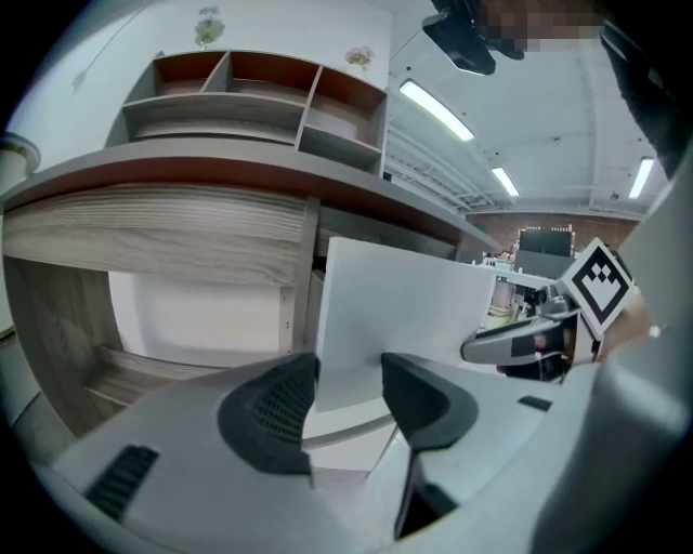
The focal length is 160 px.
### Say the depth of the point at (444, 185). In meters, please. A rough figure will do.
2.28 m

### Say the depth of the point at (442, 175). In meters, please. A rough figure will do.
2.03 m

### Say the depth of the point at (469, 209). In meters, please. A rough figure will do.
2.71 m

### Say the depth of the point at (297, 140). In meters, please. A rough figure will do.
0.20 m

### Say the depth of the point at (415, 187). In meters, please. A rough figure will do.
2.42 m

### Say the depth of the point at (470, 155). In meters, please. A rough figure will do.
1.42 m

